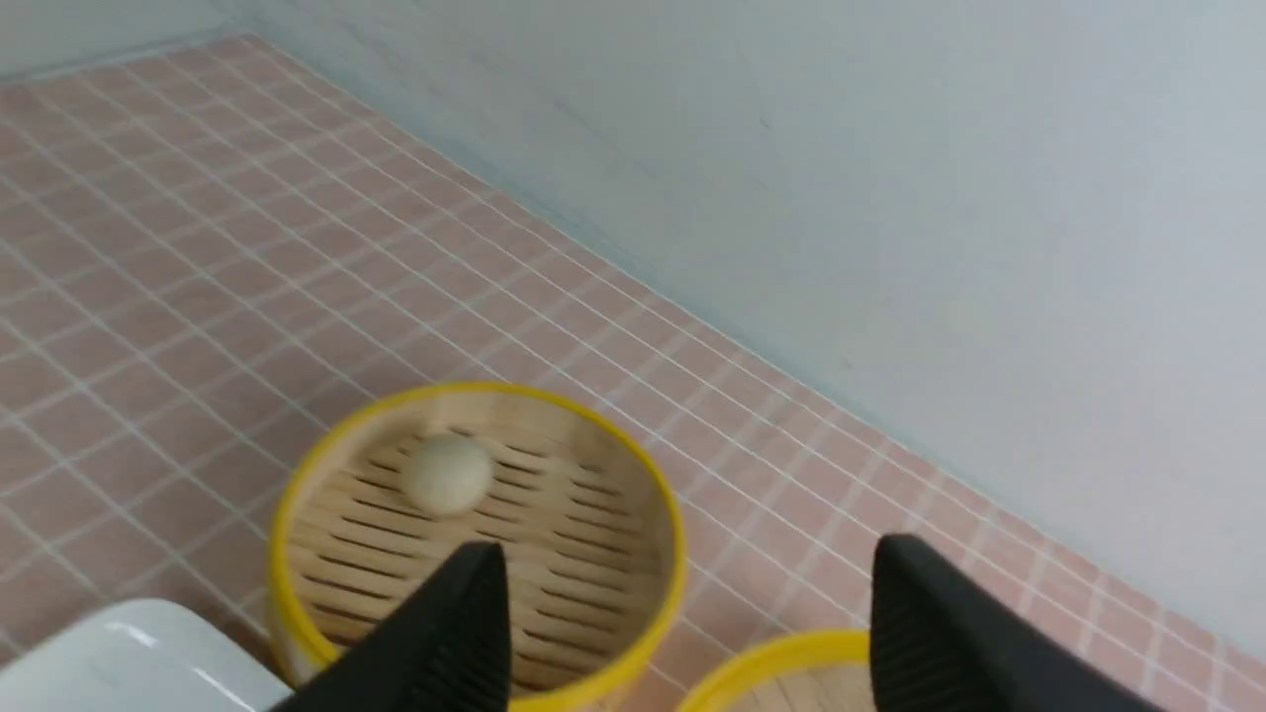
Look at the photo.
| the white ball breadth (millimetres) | 53 |
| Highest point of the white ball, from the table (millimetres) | 64 |
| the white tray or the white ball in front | white tray |
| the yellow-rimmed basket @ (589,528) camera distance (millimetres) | 563 |
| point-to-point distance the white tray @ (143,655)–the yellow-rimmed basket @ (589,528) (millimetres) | 246 |
